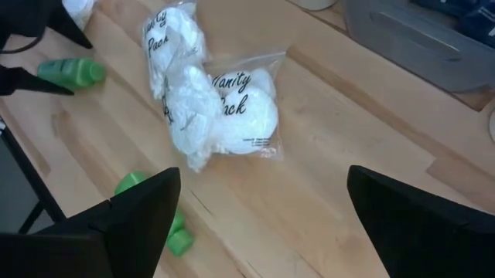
pre-approach TCP alignment for the white wrapped bundles located at x=209, y=109	4 centimetres to the left / 0 centimetres up
TCP approach distance the white wrapped bundles located at x=209, y=109	11 centimetres
